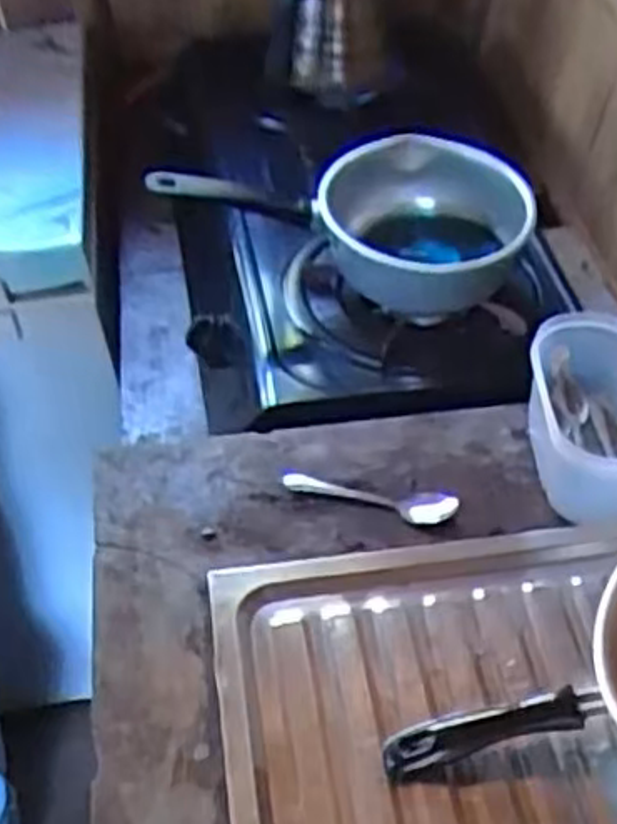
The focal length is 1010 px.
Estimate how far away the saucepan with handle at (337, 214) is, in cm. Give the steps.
Edges: (158, 171), (446, 318)
Physical size: about 31.8 cm
Size in the image = sqrt((446 - 158)^2 + (318 - 171)^2) = 323 px
Depth = focal length * physical size / size in the image = 1010 * 31.8 / 323 = 99.4 cm
